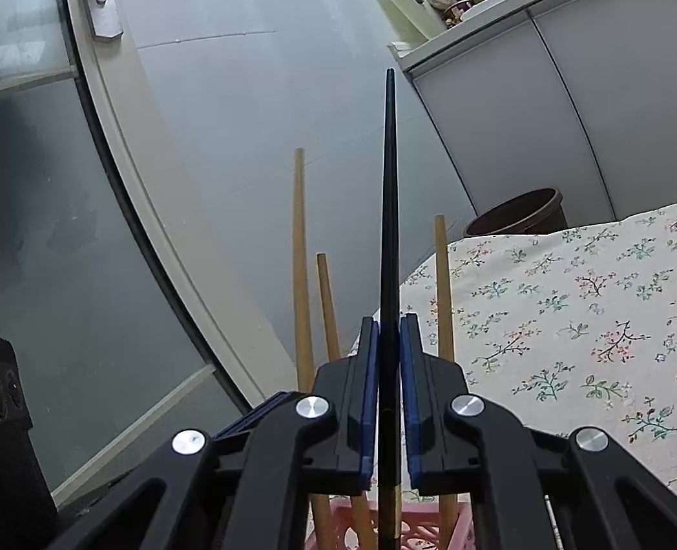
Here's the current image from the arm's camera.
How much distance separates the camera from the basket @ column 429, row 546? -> 15.8 centimetres.
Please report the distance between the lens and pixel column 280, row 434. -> 7.4 centimetres.
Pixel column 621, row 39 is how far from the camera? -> 63.8 centimetres.
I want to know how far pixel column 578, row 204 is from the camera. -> 91.9 centimetres.
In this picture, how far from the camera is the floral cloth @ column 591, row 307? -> 34.8 centimetres.
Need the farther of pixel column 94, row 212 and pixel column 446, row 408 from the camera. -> Pixel column 94, row 212.
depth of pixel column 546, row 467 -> 6.2 centimetres.
